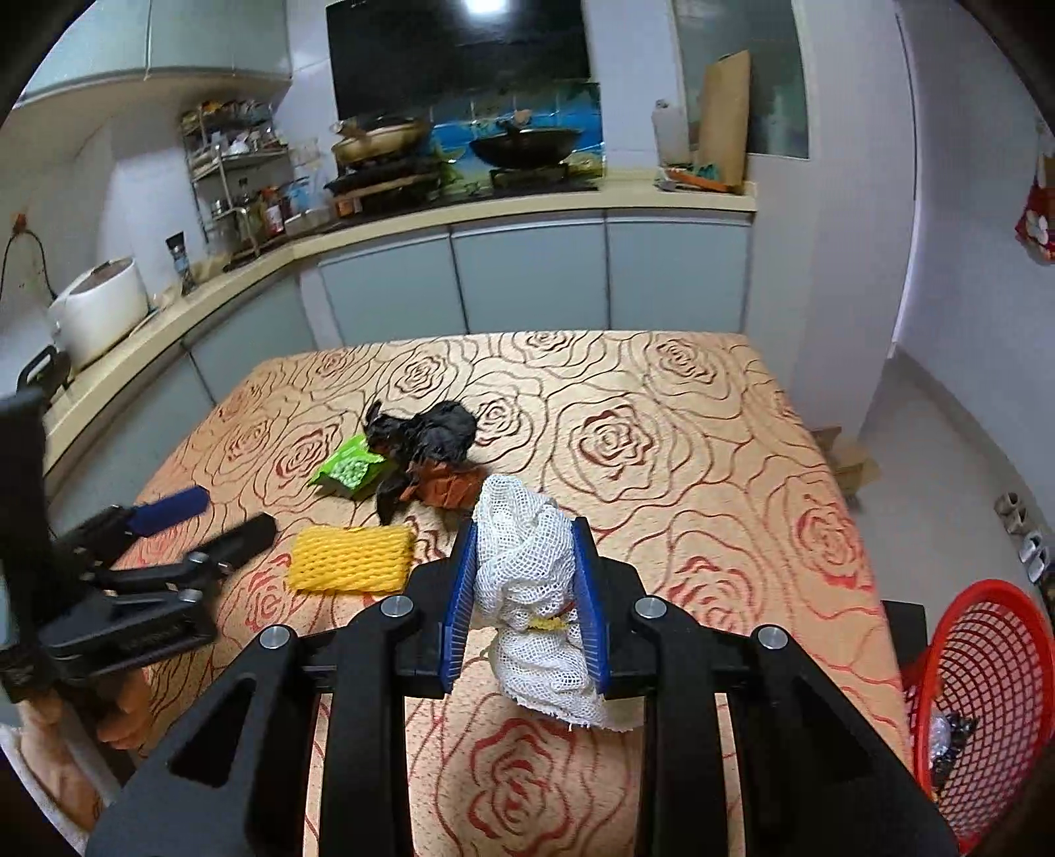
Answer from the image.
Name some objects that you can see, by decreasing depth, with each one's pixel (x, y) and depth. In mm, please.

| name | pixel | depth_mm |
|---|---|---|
| black wok | [537, 147] | 868 |
| cardboard box | [852, 467] | 749 |
| green snack wrapper | [353, 467] | 265 |
| yellow foam net | [324, 558] | 210 |

